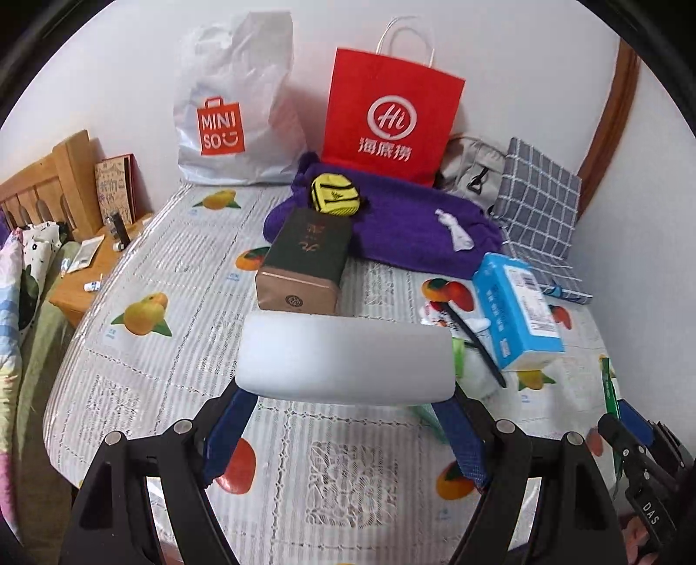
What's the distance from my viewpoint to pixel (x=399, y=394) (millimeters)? The camera is 84 mm from pixel (x=399, y=394).
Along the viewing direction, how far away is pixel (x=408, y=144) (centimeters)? About 41.8 cm from the camera.
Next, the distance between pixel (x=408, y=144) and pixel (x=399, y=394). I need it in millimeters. ~473 mm
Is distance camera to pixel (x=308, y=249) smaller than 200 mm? Nope.
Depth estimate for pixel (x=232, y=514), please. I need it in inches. Looks like 6.1 in.
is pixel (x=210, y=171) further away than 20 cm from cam Yep.
